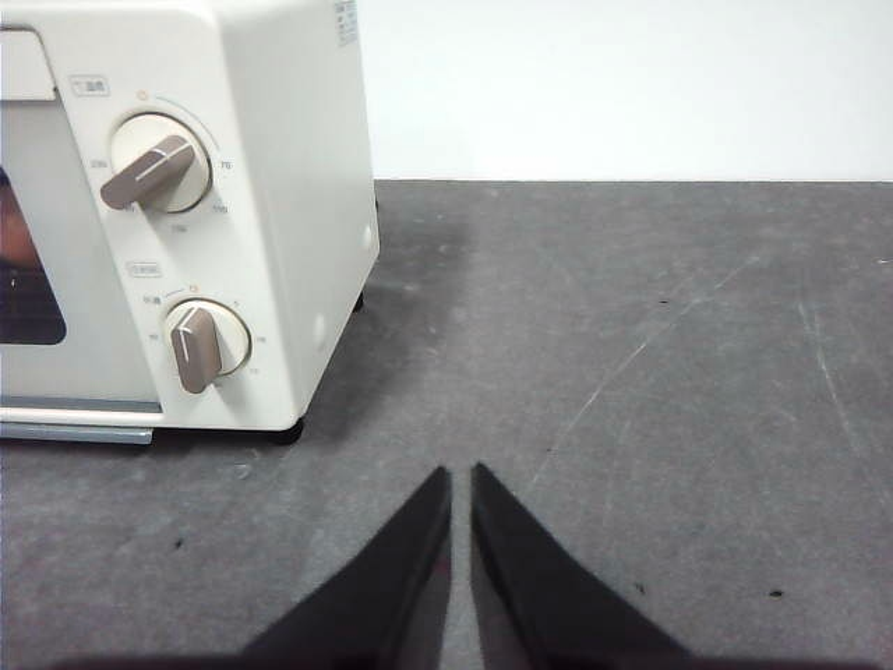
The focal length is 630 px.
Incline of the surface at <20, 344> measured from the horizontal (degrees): 89°
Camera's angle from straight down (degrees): 59°
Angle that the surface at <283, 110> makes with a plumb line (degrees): 0°
